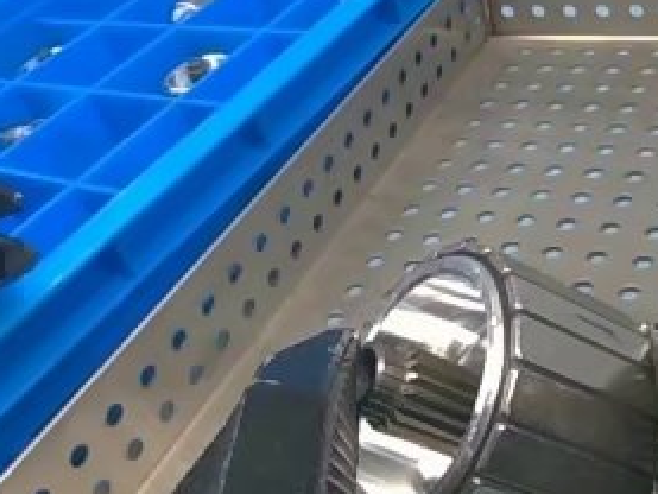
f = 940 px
What distance is the spot at pixel column 127, row 385 from the camera at? Report lengths in mm. Roughly is fine.
=> Approximately 282 mm.
Depth estimate for the spot at pixel column 331, row 428, please. Report lengths in mm. Roughly is fine.
=> Approximately 75 mm.
what is distance between the spot at pixel column 457, row 238 and the spot at pixel column 331, row 428
Report lengths in mm. Roughly is fine.
=> Approximately 280 mm.
